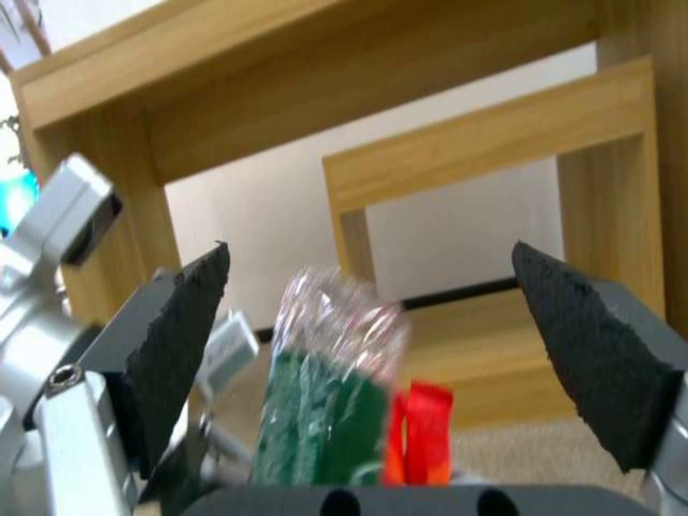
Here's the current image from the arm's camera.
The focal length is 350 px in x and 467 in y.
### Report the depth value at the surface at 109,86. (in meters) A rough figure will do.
about 0.67 meters

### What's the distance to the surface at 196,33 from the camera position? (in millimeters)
about 636 millimeters

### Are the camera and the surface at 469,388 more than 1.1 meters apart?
no

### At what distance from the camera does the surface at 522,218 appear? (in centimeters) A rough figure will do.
about 117 centimeters

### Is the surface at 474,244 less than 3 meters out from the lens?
yes

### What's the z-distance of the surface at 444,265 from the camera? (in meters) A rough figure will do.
about 1.24 meters

